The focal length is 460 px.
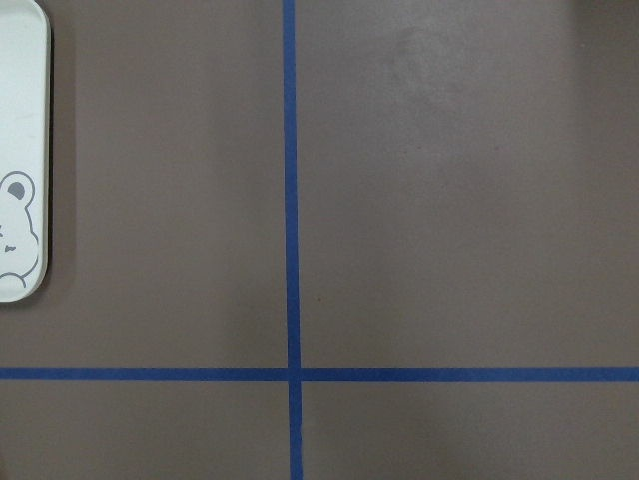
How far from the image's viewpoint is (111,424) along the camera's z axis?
377 mm

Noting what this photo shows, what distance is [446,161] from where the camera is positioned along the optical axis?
0.349m

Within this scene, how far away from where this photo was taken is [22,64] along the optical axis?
40.9 centimetres

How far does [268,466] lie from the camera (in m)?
0.355

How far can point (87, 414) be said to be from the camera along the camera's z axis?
1.250 ft

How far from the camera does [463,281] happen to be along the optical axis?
13.45 inches

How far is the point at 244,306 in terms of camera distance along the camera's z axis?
1.202 feet

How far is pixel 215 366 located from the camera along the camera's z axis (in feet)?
1.204

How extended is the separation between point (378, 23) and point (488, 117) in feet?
0.374

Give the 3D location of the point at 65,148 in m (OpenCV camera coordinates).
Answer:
(-0.221, -0.078, 0.400)

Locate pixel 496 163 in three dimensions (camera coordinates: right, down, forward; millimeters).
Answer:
(131, -56, 343)

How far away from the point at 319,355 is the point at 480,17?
286 mm

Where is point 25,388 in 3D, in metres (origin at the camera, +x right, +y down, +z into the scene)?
(-0.251, 0.128, 0.391)

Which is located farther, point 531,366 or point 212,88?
point 212,88

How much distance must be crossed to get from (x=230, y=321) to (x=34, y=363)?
17.8cm

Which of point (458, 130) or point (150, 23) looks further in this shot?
point (150, 23)

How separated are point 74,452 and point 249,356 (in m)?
0.171

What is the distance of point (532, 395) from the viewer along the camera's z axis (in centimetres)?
32.9

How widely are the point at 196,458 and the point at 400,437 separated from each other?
16.1cm

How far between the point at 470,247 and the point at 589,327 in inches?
3.87

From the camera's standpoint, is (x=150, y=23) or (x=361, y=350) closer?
(x=361, y=350)
